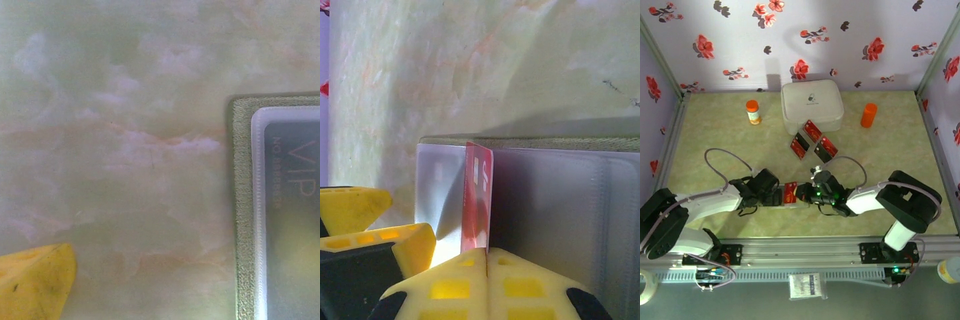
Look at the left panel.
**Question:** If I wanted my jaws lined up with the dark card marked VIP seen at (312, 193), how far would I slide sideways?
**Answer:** About 4.2 centimeters right, I think.

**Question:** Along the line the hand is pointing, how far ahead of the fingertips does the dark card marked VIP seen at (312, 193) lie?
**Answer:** About 1.2 centimeters along the axis.

